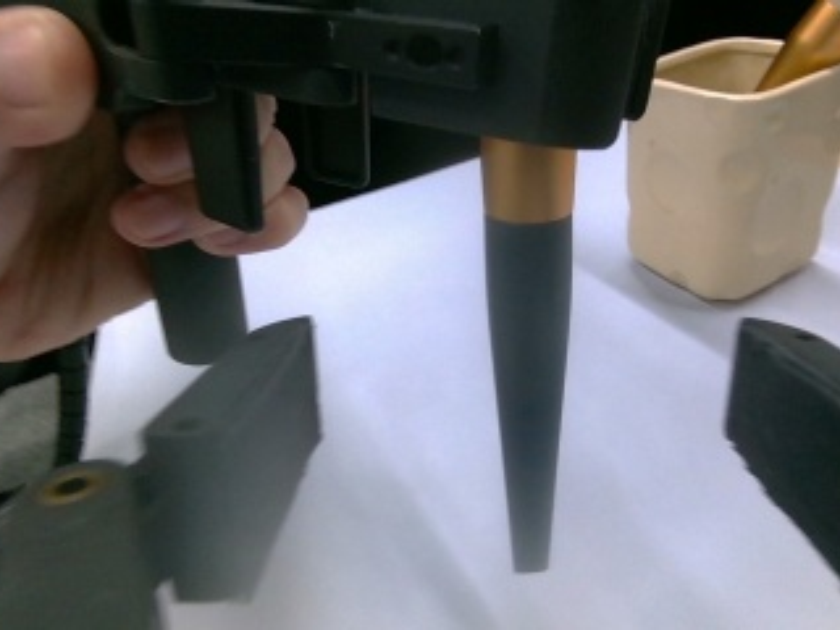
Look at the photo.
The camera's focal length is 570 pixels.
will need to grip the cup located at <736, 148>, how wide is it
1. 17.2 cm
2. 9.8 cm

2

